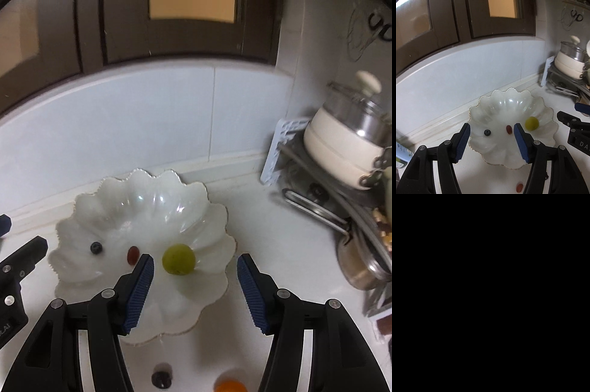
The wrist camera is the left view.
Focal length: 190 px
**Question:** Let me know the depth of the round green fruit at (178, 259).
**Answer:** 24.1 cm

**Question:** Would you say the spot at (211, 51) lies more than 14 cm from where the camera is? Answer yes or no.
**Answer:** Yes

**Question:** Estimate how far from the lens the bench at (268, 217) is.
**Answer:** 35.4 cm

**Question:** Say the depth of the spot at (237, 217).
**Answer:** 35.5 cm

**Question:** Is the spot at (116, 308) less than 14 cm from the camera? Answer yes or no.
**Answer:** Yes

